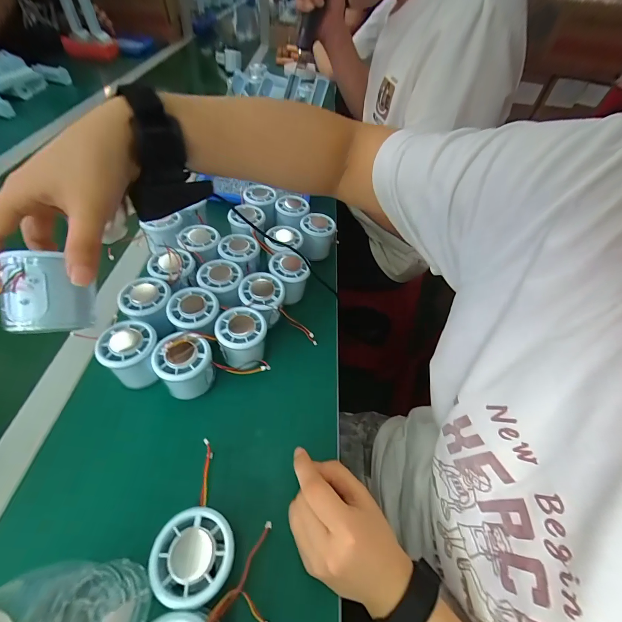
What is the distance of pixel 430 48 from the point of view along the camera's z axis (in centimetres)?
37.2

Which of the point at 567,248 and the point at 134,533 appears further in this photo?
the point at 134,533

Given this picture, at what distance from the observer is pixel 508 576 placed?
232 millimetres

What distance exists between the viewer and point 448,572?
293 millimetres

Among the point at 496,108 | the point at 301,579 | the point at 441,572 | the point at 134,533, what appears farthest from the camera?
the point at 496,108

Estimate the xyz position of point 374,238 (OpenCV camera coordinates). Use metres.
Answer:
(0.146, -0.166, 0.705)

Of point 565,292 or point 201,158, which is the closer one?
point 565,292

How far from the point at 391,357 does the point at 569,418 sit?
881 millimetres

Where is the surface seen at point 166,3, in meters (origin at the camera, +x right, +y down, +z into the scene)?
(-0.650, -1.381, 1.372)

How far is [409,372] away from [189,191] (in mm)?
987

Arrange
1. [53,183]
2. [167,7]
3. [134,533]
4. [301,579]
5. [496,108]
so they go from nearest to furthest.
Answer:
1. [53,183]
2. [301,579]
3. [134,533]
4. [496,108]
5. [167,7]

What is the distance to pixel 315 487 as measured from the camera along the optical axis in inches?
9.72

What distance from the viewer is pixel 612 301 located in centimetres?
17.4

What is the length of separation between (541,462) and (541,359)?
7.2 cm

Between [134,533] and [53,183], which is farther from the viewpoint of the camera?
[134,533]

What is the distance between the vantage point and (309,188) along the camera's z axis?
331 millimetres

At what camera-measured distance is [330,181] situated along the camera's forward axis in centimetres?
32.0

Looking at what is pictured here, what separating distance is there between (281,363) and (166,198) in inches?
8.60

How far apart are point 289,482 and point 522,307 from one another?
0.268 metres

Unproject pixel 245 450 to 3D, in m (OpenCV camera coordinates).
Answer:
(-0.069, 0.148, 0.326)

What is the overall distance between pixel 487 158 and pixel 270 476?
1.119ft

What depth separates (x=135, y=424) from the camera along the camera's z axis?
380 millimetres

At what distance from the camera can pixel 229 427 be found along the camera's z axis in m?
0.334
